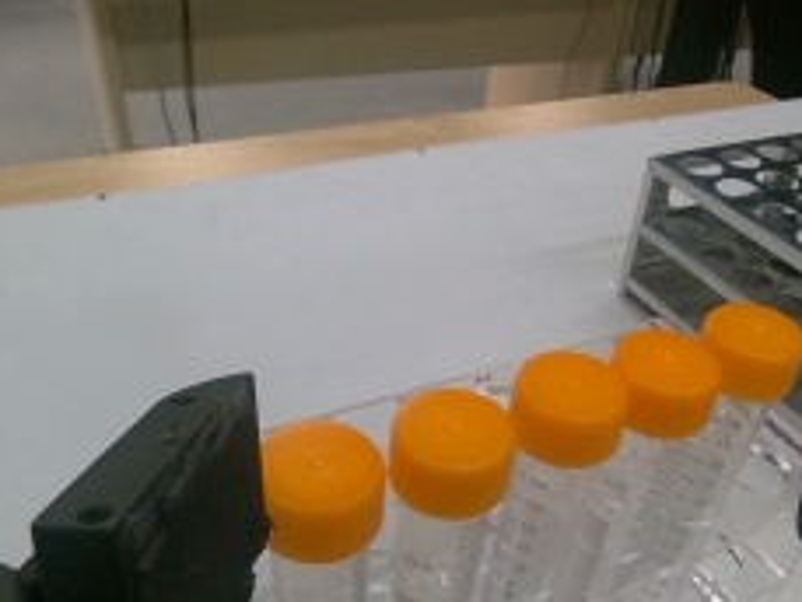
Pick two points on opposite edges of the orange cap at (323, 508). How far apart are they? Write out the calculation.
Actual span ≈ 2.2 cm
Edge pixels: (323, 421), (323, 561)
Apparent span = 561 - 421 = 140 px
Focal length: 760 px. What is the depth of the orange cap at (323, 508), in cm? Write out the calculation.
Distance = focal length × actual span / apparent span = 760 × 2.2 / 140 = 11.9 cm
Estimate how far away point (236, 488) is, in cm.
8.4
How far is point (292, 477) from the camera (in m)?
0.11
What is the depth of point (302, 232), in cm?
41.1
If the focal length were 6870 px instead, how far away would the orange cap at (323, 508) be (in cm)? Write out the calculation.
Distance = focal length × actual span / apparent span = 6870 × 2.2 / 140 = 108.0 cm
